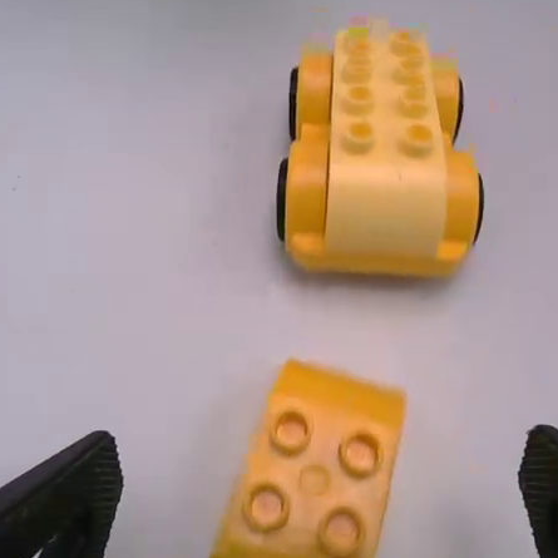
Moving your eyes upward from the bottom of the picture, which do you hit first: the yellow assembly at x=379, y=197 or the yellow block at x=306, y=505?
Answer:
The yellow block
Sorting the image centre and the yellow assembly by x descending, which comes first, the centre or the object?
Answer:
The object
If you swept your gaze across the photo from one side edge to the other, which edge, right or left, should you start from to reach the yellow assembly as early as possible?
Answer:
Right
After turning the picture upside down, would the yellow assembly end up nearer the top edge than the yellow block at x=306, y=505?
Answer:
No
